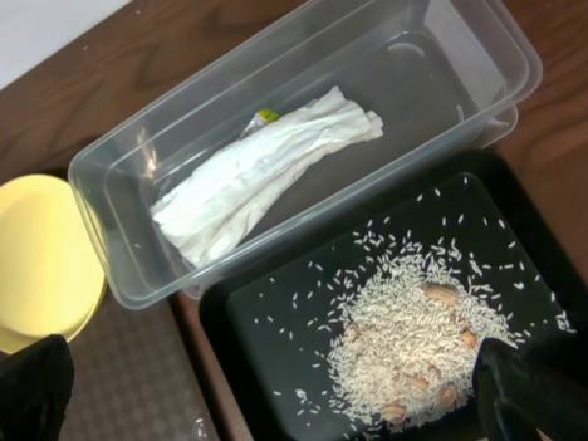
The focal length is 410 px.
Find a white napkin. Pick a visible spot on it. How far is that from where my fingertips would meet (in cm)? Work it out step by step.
Where the fingertips would meet: at (267, 374), depth ~ 9.5 cm
White napkin: at (216, 205), depth ~ 34.8 cm
Ahead = object depth - fingertip depth = 34.8 - 9.5 = 25.3 cm
Right of the fingertips ~ -4.3 cm
Down from the fingertips ~ -5.1 cm
Distance = sqrt(ahead**2 + right**2 + down**2) = sqrt(25.3**2 + (-4.3)**2 + (-5.1)**2) = 26.2 cm
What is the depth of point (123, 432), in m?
0.391
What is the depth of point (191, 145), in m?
0.365
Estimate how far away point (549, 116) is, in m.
0.327
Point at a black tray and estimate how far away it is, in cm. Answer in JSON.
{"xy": [264, 362], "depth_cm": 36.5}
